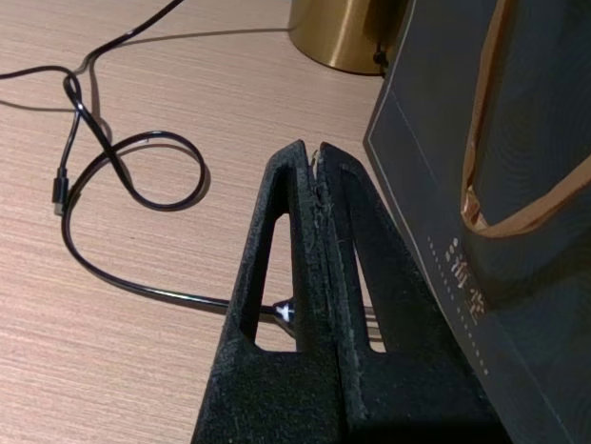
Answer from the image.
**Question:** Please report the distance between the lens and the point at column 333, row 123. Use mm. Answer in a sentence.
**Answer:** The camera sees the point at column 333, row 123 at a depth of 458 mm.

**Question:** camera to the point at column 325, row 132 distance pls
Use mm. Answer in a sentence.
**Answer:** Relative to the camera, the point at column 325, row 132 sits at a depth of 449 mm.

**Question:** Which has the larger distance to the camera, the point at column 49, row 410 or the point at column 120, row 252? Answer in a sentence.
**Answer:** Of the point at column 49, row 410 and the point at column 120, row 252, the camera is farther from the point at column 120, row 252.

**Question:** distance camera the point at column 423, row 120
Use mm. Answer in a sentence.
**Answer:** The image puts the point at column 423, row 120 at a depth of 355 mm.

